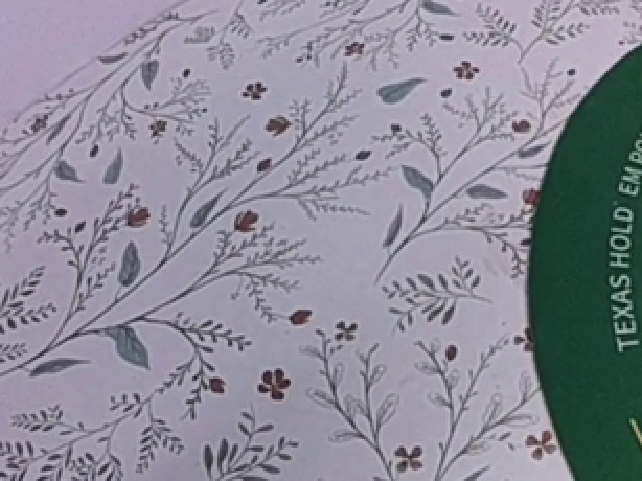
Give me the direct distance from the surface at column 337, row 375 to the surface at column 538, row 442. Tell me briefly. -> Around 10.4 cm, point to point.
Where along the depth axis is the surface at column 88, row 226, counting from the camera? Answer in a sentence. -> The depth is 44.3 cm.
the surface at column 538, row 442 further than 70 cm from cam
True or false? -> False.
Depth of the surface at column 21, row 270 from the viewer? Tell me briefly. -> Around 43.7 cm.
Check the photo: how much farther is the surface at column 373, row 116 than the surface at column 519, row 440? Tell me briefly. -> Around 12.9 cm deeper.
the depth at the surface at column 337, row 375? Tell me briefly. -> Maybe 35.1 cm.
Say the depth of the surface at column 216, row 82. Answer in a sentence. -> The camera is 49.1 cm from the surface at column 216, row 82.
